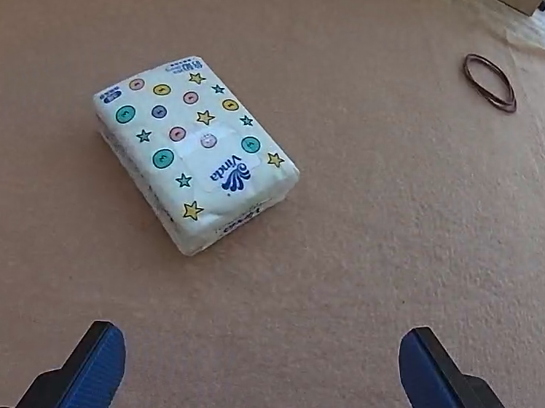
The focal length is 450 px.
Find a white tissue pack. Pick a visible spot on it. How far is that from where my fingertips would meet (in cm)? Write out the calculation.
Where the fingertips would meet: at (262, 324), depth: about 13.1 cm
White tissue pack: at (201, 160), depth: about 16.4 cm
Forward = object depth - fingertip depth = 16.4 - 13.1 = 3.3 cm
Right of the fingertips: about -2.2 cm
Down from the fingertips: about -5.2 cm
Total distance = sqrt(forward^2 + right^2 + down^2) = sqrt(3.3^2 + (-2.2)^2 + (-5.2)^2) = 6.5 cm
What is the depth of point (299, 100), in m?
0.232
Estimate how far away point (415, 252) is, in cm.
20.7
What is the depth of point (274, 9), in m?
0.267
